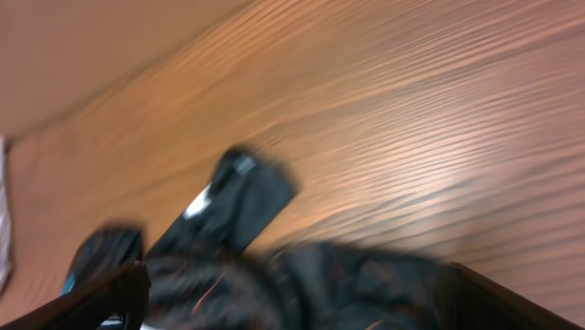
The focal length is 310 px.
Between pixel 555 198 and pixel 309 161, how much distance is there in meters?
0.190

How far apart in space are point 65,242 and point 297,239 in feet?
1.230

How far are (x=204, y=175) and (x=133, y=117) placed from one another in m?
0.154

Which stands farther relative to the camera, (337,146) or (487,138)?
(337,146)

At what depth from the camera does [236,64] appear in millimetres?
353

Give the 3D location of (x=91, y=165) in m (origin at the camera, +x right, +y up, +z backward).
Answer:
(-0.292, -0.001, -0.446)

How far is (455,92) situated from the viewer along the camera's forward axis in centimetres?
25.1

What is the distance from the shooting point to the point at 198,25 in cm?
37.4

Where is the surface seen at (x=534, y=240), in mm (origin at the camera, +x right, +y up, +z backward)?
(170, -53, -216)

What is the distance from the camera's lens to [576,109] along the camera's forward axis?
21.6 centimetres

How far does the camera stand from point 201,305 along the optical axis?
31.0 centimetres

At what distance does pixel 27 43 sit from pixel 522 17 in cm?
48.5

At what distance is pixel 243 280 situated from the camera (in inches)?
11.62

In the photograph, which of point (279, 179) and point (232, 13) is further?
point (232, 13)

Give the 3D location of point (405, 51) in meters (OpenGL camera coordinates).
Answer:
(0.100, 0.101, -0.273)

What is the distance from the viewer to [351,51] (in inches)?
11.63

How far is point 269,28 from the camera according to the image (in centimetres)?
34.1

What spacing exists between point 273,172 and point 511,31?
0.230m

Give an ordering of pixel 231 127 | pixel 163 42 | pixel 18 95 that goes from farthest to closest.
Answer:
pixel 18 95
pixel 163 42
pixel 231 127

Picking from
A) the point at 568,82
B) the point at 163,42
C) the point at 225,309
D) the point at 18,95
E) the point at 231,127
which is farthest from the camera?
the point at 18,95

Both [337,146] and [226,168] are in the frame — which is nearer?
[337,146]

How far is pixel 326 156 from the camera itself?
292 mm

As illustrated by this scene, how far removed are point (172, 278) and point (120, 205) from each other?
144 mm
